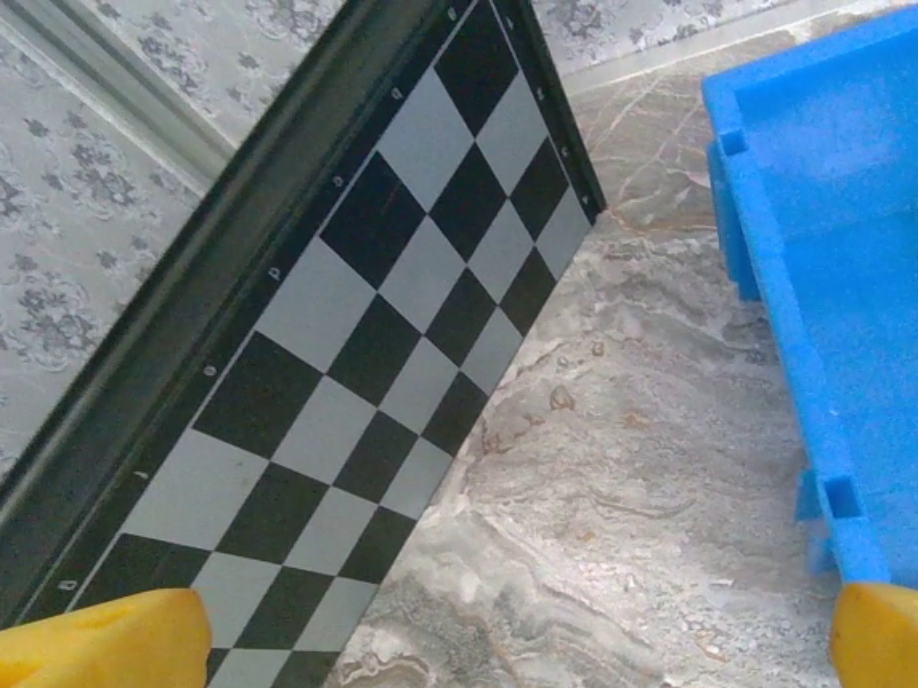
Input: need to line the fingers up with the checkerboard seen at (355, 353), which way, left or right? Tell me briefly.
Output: For the checkerboard seen at (355, 353), it's left.
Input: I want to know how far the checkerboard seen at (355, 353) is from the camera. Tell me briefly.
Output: Depth: 261 millimeters.
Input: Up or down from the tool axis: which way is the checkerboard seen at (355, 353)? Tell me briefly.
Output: The gripper should go down.
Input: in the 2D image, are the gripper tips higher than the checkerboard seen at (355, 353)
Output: No.
